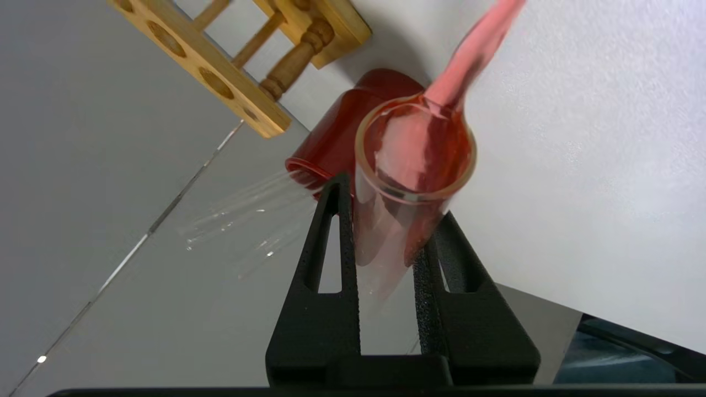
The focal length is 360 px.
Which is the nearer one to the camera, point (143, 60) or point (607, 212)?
point (607, 212)

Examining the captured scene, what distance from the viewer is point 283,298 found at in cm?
44.6

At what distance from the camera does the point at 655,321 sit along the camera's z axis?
1.050ft

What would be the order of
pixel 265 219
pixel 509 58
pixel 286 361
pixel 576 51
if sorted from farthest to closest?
1. pixel 265 219
2. pixel 509 58
3. pixel 576 51
4. pixel 286 361

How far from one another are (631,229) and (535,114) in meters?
0.110

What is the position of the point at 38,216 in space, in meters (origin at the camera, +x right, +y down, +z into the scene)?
(-0.282, 0.019, 0.320)

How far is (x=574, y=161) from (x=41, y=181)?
426 mm

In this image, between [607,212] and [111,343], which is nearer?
[607,212]

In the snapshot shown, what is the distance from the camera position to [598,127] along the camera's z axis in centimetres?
18.0

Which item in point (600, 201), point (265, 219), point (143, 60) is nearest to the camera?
point (600, 201)

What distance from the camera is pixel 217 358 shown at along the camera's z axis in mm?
414

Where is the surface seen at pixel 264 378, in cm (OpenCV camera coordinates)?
(-10.7, 23.0, 44.6)

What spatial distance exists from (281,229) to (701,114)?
0.375 metres

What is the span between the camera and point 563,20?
147 millimetres

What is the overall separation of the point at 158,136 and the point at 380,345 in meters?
0.412

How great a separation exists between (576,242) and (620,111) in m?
0.153

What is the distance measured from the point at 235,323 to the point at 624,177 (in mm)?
399

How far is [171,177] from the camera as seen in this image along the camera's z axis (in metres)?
0.368

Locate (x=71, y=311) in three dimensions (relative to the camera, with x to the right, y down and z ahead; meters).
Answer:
(-0.269, 0.112, 0.340)

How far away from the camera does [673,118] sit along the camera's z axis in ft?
0.505

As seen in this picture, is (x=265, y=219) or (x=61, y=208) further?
(x=265, y=219)

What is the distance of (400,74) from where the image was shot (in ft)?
0.771

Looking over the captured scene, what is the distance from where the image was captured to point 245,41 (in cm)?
33.5
